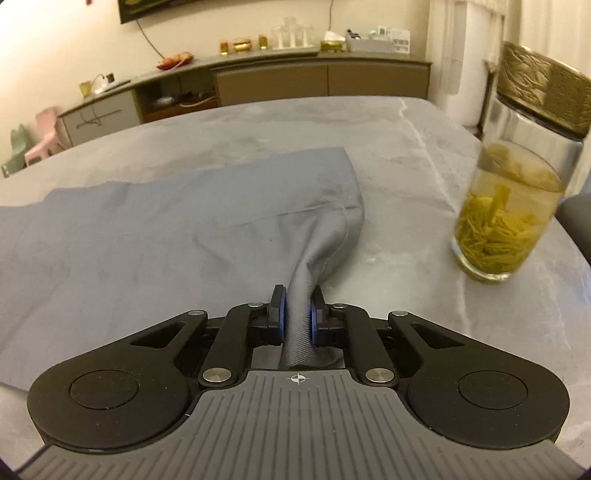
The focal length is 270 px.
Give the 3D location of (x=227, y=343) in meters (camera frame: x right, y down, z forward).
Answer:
(-0.021, 0.029, 0.074)

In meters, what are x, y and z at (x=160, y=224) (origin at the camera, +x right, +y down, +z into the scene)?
(-0.135, -0.018, 0.244)

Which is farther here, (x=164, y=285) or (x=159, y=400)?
(x=164, y=285)

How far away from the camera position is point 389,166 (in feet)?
1.06

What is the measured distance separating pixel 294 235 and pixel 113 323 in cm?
15.3

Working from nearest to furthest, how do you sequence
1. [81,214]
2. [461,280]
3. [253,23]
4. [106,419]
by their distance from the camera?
1. [106,419]
2. [461,280]
3. [81,214]
4. [253,23]

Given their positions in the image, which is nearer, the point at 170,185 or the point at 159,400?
the point at 159,400

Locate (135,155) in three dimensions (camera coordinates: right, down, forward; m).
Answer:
(-0.273, -0.145, 0.384)

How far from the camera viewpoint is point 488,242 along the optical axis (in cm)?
16.6

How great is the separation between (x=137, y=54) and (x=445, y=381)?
1980 millimetres

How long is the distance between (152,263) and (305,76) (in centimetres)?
135.6

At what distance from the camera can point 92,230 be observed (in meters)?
0.24

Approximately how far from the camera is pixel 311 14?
3.996ft

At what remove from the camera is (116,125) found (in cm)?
125.4

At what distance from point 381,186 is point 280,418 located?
0.900 ft

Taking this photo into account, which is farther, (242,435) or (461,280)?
(461,280)

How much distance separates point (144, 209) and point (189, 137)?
21.0 cm

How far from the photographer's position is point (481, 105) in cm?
123.8

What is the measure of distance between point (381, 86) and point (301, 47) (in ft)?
1.78

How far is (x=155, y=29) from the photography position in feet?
3.68

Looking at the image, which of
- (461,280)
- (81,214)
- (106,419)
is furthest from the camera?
(81,214)

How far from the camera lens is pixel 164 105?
4.688 ft

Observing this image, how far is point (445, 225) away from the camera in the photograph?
9.39 inches
